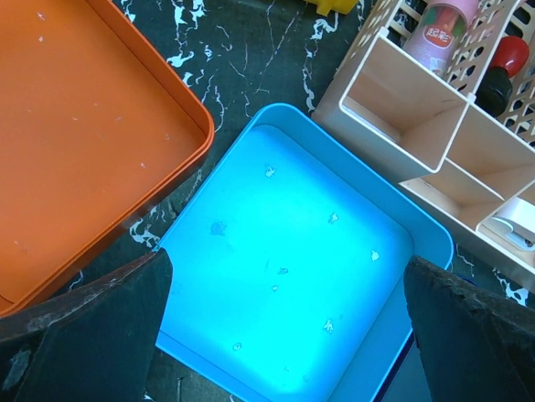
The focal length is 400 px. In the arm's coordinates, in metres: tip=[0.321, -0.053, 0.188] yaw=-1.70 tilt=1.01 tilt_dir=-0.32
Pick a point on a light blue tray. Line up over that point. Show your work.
Light blue tray: pixel (293, 239)
Where the gripper would land: (224, 255)
Error right in the image ≈ 0.056 m
Error up in the image ≈ 0.013 m
Image right, in the arm's axes = (cos(yaw), sin(yaw)) = (cos(-1.70), sin(-1.70)) = (-0.129, -0.992)
Image up, in the arm's axes = (-sin(yaw), cos(yaw)) = (0.992, -0.129)
Move = error right · image right + error up · image up = 0.056 · (-0.129, -0.992) + 0.013 · (0.992, -0.129) = (0.006, -0.057) m
New position = tip + move = (0.321, -0.053) + (0.006, -0.057) = (0.327, -0.110) m
Length of the move = √(0.006² + (-0.057)²) = 0.057 m
Lined up before the move (within 0.02 m)? 0.057 ≥ 0.02, so no
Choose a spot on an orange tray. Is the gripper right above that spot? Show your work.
Orange tray: pixel (61, 126)
Where the gripper would land: (224, 255)
Error right in the image ≈ -0.121 m
Error up in the image ≈ 0.094 m
Image right, in the arm's axes = (cos(yaw), sin(yaw)) = (cos(-1.70), sin(-1.70)) = (-0.129, -0.992)
Image up, in the arm's axes = (-sin(yaw), cos(yaw)) = (0.992, -0.129)
Move = error right · image right + error up · image up = -0.121 · (-0.129, -0.992) + 0.094 · (0.992, -0.129) = (0.109, 0.108) m
New position = tip + move = (0.321, -0.053) + (0.109, 0.108) = (0.430, 0.055) m
Length of the move = √(0.109² + 0.108²) = 0.153 m
Lined up (within 0.02 m)? 0.153 ≥ 0.02, so no
